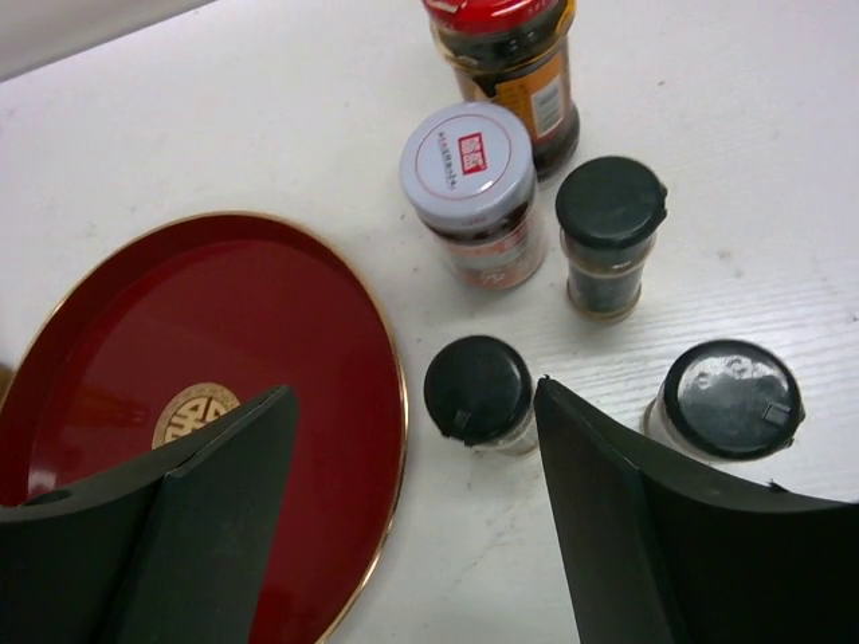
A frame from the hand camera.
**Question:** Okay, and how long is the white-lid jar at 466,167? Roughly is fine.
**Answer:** 10 centimeters.

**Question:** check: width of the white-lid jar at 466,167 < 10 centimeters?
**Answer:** Yes.

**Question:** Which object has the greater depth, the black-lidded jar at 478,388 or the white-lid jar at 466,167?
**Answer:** The white-lid jar.

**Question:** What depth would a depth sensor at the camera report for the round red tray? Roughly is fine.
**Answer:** 37 centimeters.

